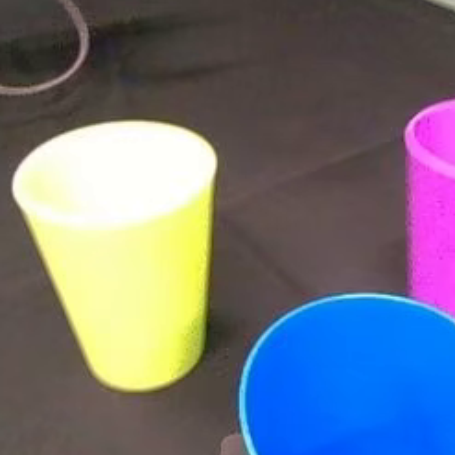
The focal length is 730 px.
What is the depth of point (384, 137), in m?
0.43
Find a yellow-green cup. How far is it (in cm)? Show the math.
Position in the image: (115, 196)
Opposite edges: (115, 122), (115, 387)
Span in pixels = 387 - 122 = 265 px
Physical span ≈ 9.7 cm
Depth = focal length * physical span / span in pixels = 730 * 9.7 / 265 = 26.7 cm
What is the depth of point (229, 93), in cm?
47.7
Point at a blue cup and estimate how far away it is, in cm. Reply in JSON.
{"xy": [376, 408], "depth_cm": 19.2}
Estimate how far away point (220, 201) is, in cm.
37.3
